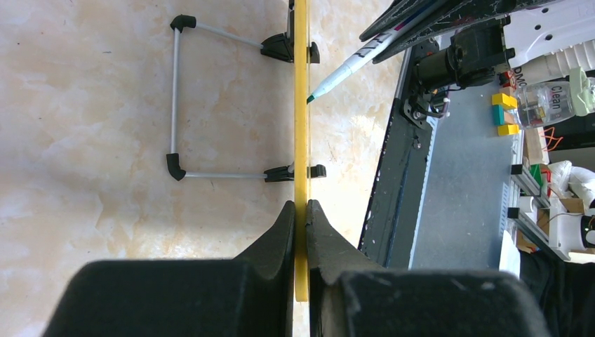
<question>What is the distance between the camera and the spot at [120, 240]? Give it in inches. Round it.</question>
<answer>Maybe 10 inches.</answer>
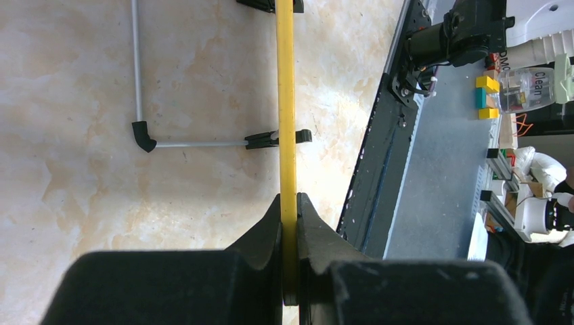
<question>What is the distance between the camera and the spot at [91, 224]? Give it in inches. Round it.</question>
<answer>Maybe 8 inches.</answer>
